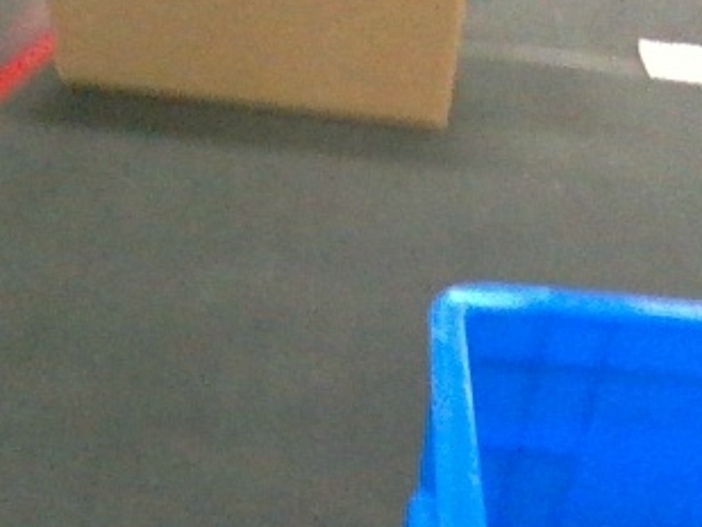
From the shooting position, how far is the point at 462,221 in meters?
0.89

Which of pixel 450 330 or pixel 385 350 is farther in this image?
pixel 385 350

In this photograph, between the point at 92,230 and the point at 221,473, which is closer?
the point at 221,473

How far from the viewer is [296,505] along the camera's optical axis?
523 mm

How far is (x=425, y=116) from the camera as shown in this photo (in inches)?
43.15

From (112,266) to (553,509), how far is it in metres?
0.46

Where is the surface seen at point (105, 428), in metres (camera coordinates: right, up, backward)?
(-0.156, -0.105, -0.577)

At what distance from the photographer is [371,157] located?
1.02 m

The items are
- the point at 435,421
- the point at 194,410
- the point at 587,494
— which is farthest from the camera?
the point at 194,410

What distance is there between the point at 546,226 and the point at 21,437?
532 mm

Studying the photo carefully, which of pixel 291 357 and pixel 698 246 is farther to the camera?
pixel 698 246

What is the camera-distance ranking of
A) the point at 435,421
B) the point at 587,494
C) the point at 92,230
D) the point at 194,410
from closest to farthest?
the point at 435,421
the point at 587,494
the point at 194,410
the point at 92,230

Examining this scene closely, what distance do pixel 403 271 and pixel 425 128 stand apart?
1.152 feet

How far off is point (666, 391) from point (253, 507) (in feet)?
0.79

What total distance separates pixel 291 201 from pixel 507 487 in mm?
512

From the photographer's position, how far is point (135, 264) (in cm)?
77.3

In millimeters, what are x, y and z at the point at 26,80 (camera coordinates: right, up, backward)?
(-399, 222, -1166)

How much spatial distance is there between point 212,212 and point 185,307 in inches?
6.74

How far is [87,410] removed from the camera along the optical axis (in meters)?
0.59

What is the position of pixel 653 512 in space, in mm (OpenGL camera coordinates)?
(149, -123, -441)

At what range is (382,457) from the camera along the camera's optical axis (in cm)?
57.0

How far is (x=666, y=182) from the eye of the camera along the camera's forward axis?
3.319ft

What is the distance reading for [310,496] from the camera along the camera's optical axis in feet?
1.74
